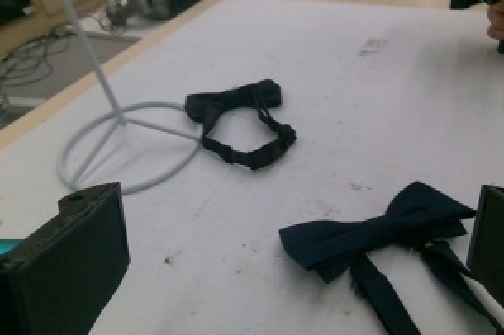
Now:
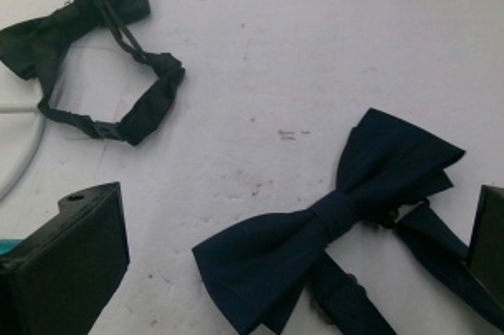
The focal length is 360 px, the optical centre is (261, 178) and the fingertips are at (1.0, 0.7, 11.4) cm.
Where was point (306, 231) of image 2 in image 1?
[358, 230]
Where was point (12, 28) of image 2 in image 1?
[196, 95]
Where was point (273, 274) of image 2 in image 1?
[331, 246]
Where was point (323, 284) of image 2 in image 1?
[362, 272]
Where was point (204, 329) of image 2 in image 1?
[272, 283]
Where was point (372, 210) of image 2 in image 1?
[408, 232]
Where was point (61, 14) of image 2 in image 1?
[229, 93]
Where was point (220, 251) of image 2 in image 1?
[297, 232]
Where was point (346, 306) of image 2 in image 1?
[376, 288]
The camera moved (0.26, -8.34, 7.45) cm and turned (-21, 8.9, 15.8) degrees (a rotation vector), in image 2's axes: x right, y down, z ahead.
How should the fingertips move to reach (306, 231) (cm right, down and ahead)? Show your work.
Match in image 1: (358, 230)
Lens distortion: small
Without the rotation = (358, 230) rotated by (21, -8.9, -15.8) degrees = (294, 77)
Shift in y = 77 − 231 = -154 px
Pixels from centre = 77 − 178 = -101 px
Depth = (focal length × move down − pixels from centre × move ahead) ÷ shift = (360 × (-8.34) − (-101) × 7.45) ÷ (-154) = (-3002.4 − (-752.45)) ÷ (-154) = -2249.95 ÷ (-154) = 14.6 cm
Right of the camera = (x − centre x) × depth ÷ focal length = (306 − 261) × 14.6 ÷ 360 = 1.8 cm
Down from the camera = (y − centre y) × depth ÷ focal length = (231 − 178) × 14.6 ÷ 360 = 2.1 cm
Offset = (right, down, depth) − fingertips = (1.8, 2.1, 14.6) − (1.0, 0.7, 11.4) = (0.8, 1.4, 3.2) cm
Between the fingers? no
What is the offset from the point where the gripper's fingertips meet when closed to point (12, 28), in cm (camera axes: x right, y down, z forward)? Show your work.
Match in image 1: (196, 95)
Lens distortion: small
Without the rotation = (196, 95) rotated by (21, -8.9, -15.8) degrees = (74, -35)
Shift in y = -35 − 28 = -63 px
Pixels from centre = -35 − 178 = -213 px
Depth = (focal length × move down − pixels from centre × move ahead) ÷ shift = (360 × (-8.34) − (-213) × 7.45) ÷ (-63) = (-3002.4 − (-1586.85)) ÷ (-63) = -1415.55 ÷ (-63) = 22.5 cm
Right of the camera ≈ -15.8 cm
Down from the camera ≈ -9.4 cm
Offset = (right, down, depth) − fingertips = (-15.8, -9.4, 22.5) − (1.0, 0.7, 11.4) = (-16.8, -10.1, 11.1) cm
Between the fingers? no
